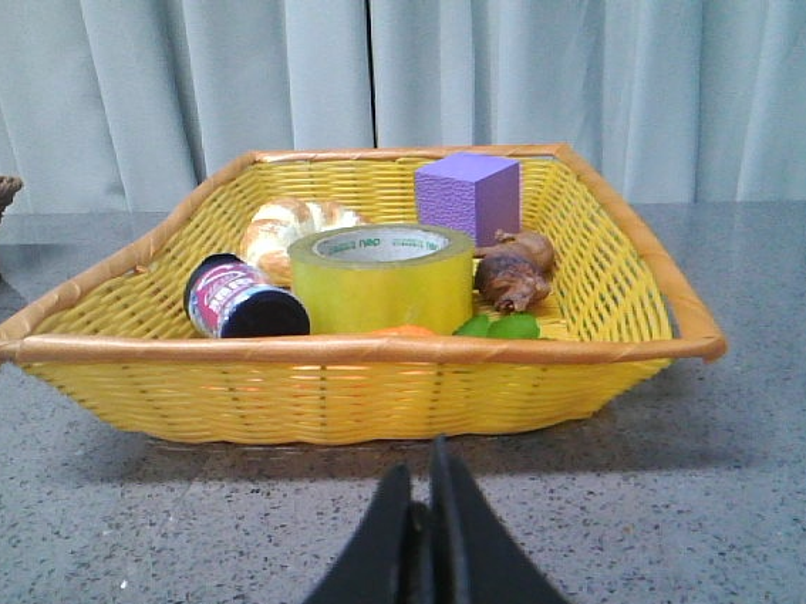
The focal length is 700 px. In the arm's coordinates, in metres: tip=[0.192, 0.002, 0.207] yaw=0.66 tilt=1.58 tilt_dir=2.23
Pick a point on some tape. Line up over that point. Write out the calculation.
Tape: at (366, 277)
Going straight down, the gripper lands: below the image
Error right in the image ≈ -0.031 m
Error up in the image ≈ 0.258 m
Image right, in the arm's axes = (cos(yaw), sin(yaw)) = (cos(0.66), sin(0.66)) = (0.790, 0.613)
Image up, in the arm's axes = (-sin(yaw), cos(yaw)) = (-0.613, 0.790)
Move = error right * image right + error up * image up = -0.031 * (0.790, 0.613) + 0.258 * (-0.613, 0.790) = (-0.183, 0.185) m
Target = tip + move = (0.192, 0.002) + (-0.183, 0.185) = (0.009, 0.187) m
Length of the move = sqrt((-0.183)^2 + 0.185^2) = 0.260 m
Lined up before moving (within 0.02 m)? 0.260 >= 0.02, so no
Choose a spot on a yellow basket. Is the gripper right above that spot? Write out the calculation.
Yellow basket: at (211, 397)
Going straight down, the gripper lands: below the image
Error right in the image ≈ -0.089 m
Error up in the image ≈ 0.156 m
Image right, in the arm's axes = (cos(yaw), sin(yaw)) = (cos(0.66), sin(0.66)) = (0.790, 0.613)
Image up, in the arm's axes = (-sin(yaw), cos(yaw)) = (-0.613, 0.790)
Move = error right * image right + error up * image up = -0.089 * (0.790, 0.613) + 0.156 * (-0.613, 0.790) = (-0.166, 0.069) m
Target = tip + move = (0.192, 0.002) + (-0.166, 0.069) = (0.026, 0.071) m
Length of the move = sqrt((-0.166)^2 + 0.069^2) = 0.180 m
Lined up (within 0.02 m)? 0.180 >= 0.02, so no
